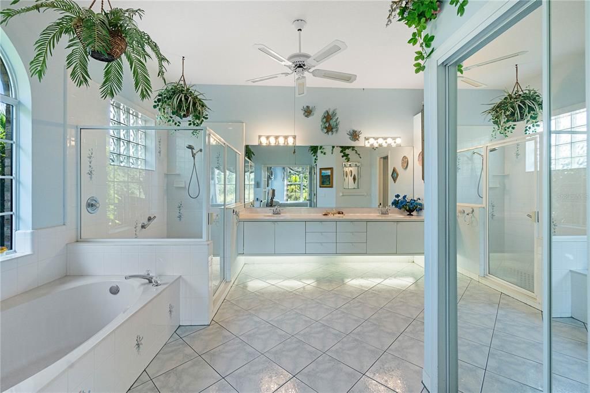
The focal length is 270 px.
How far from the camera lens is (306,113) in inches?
171

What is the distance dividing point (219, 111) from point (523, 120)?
12.9 ft

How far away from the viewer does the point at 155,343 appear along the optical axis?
1.92 m

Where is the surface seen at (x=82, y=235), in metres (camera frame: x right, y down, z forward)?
(-1.85, 0.34, 2.37)

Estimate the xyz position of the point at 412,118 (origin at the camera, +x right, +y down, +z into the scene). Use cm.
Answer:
(191, -127, 444)

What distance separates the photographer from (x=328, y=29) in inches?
107

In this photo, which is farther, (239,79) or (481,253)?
(239,79)

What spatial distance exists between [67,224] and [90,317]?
2.60 feet

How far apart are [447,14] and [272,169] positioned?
3.15 m

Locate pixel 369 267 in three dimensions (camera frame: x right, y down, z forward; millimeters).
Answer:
(1112, 1060, 4059)

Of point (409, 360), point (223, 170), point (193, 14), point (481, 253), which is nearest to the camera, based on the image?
point (481, 253)

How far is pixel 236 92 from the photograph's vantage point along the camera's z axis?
4.27m

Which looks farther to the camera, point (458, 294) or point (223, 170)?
point (223, 170)

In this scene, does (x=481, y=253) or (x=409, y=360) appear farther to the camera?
(x=409, y=360)

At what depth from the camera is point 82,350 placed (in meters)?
1.26

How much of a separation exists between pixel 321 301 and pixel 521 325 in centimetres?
193

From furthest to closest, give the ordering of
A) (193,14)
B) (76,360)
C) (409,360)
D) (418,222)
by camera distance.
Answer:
(418,222) > (193,14) > (409,360) > (76,360)

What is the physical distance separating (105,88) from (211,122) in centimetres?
286

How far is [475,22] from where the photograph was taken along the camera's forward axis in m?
1.18

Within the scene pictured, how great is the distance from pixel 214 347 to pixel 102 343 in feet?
2.71

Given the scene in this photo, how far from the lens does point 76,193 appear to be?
2311mm

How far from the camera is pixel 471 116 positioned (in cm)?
140

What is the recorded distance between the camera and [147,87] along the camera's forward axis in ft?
4.97
